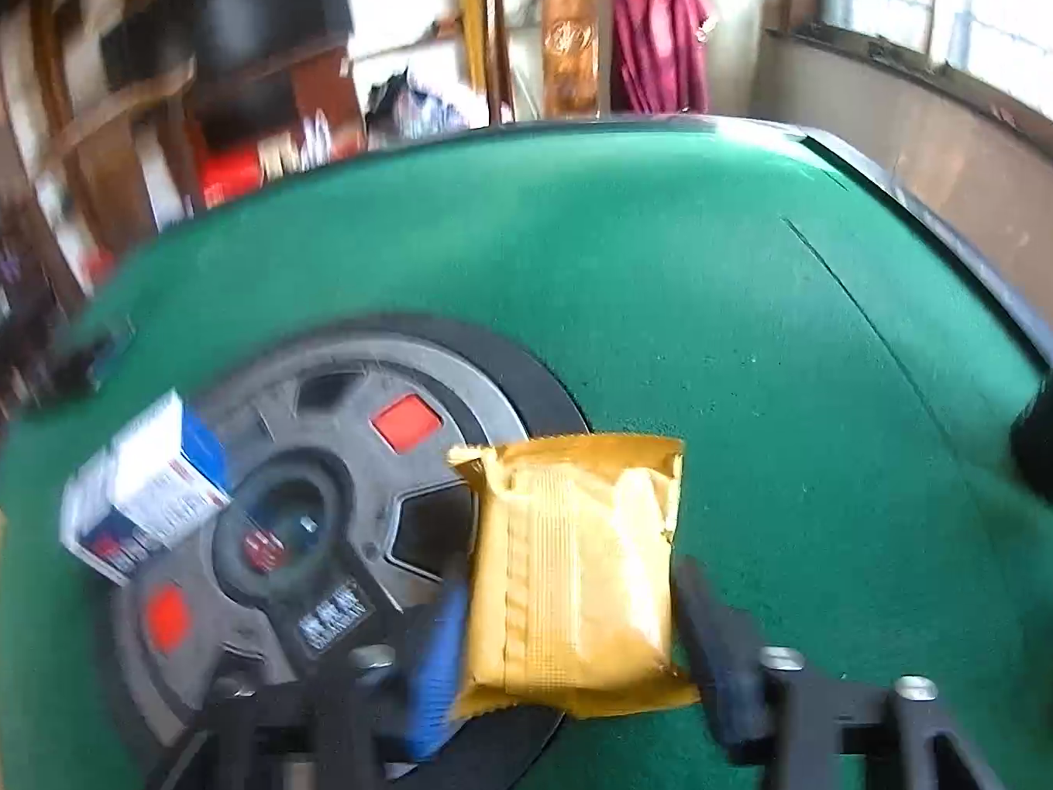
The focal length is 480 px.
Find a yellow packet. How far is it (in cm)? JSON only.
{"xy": [568, 626], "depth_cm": 9.5}
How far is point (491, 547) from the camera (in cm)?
10.6
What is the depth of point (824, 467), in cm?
14.9
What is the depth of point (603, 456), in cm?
12.6
